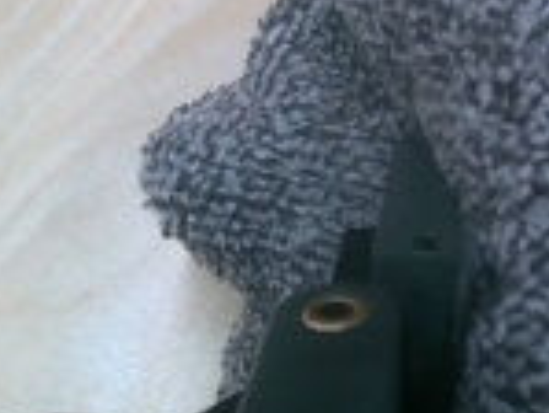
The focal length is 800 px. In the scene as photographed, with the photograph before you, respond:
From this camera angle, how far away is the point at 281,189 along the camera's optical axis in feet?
0.333

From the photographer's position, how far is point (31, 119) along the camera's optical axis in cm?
15.8

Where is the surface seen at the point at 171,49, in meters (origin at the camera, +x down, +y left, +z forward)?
(-0.031, 0.019, 0.164)

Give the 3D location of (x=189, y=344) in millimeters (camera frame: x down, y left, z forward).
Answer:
(23, 13, 141)

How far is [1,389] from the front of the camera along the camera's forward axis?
0.140m

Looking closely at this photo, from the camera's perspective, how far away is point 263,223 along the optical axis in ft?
0.335

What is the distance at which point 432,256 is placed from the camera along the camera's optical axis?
72mm

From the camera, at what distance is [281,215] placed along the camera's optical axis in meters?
0.101

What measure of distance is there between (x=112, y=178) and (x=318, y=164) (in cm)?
6.2

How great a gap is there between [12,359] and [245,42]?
0.070m

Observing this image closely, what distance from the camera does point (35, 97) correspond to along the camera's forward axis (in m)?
0.160

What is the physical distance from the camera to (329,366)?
6.4 centimetres

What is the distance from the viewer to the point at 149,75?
6.36 inches

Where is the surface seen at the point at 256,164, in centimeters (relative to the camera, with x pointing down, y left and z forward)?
(-0.5, 0.2, 10.3)
